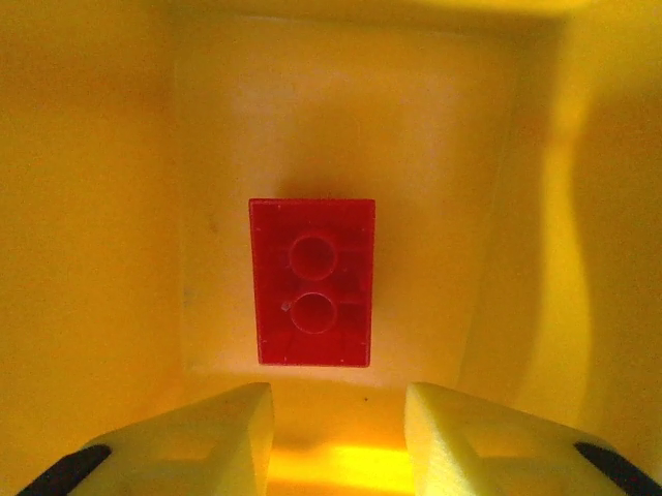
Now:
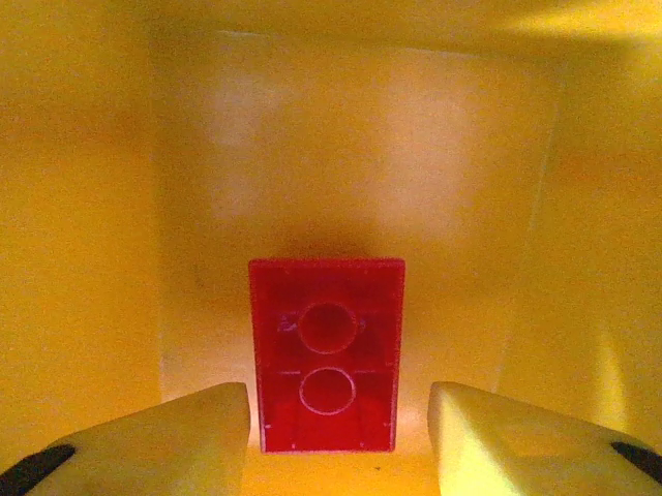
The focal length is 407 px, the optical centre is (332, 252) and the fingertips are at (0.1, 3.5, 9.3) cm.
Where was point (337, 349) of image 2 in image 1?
[321, 276]
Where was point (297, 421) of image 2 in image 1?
[288, 338]
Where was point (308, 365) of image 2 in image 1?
[298, 290]
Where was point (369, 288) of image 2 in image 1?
[347, 223]
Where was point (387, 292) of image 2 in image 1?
[361, 227]
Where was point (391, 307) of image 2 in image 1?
[365, 239]
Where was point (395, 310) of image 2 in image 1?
[368, 242]
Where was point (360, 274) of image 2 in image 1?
[339, 211]
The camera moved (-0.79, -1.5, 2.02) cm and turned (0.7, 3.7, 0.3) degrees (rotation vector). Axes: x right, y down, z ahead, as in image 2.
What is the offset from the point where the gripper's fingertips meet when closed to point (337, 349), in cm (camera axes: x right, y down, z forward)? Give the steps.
In image 1: (321, 276)
Lens distortion: small
Corrected for the turn = (321, 276) rotated by (-0.7, -3.7, -0.3) degrees = (295, 281)
Disparity in y = 281 − 349 = -68 px
Pixels from centre = 281 − 252 = 29 px
Depth = (focal length × move down − pixels from centre × move ahead) / disparity = (407 × (-1.5) − 29 × 2.02) / (-68) = (-610.5 − 58.58) / (-68) = -669.08 / (-68) = 9.8 cm
Right of the camera = (x − centre x) × depth / focal length = (337 − 332) × 9.8 / 407 = 0.1 cm
Down from the camera = (y − centre y) × depth / focal length = (349 − 252) × 9.8 / 407 = 2.3 cm
From the fingertips = (right, down, depth) − fingertips = (0.1, 2.3, 9.8) − (0.1, 3.5, 9.3) = (0.0, -1.2, 0.5) cm
If I closed now, would that point be between the fingertips? maybe
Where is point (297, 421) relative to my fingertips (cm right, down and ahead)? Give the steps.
In image 1: (288, 338)
Lens distortion: small
Corrected for the turn = (288, 338) rotated by (-0.7, -3.7, -0.3) degrees = (262, 344)
Disparity in y = 344 − 421 = -77 px
Pixels from centre = 344 − 252 = 92 px
Depth = (focal length × move down − pixels from centre × move ahead) / disparity = (407 × (-1.5) − 92 × 2.02) / (-77) = (-610.5 − 185.84) / (-77) = -796.34 / (-77) = 10.3 cm
Right of the camera = (x − centre x) × depth / focal length = (297 − 332) × 10.3 / 407 = -0.9 cm
Down from the camera = (y − centre y) × depth / focal length = (421 − 252) × 10.3 / 407 = 4.3 cm
From the fingertips = (right, down, depth) − fingertips = (-0.9, 4.3, 10.3) − (0.1, 3.5, 9.3) = (-1.0, 0.8, 1.0) cm
If I closed now, would that point be between the fingertips? maybe
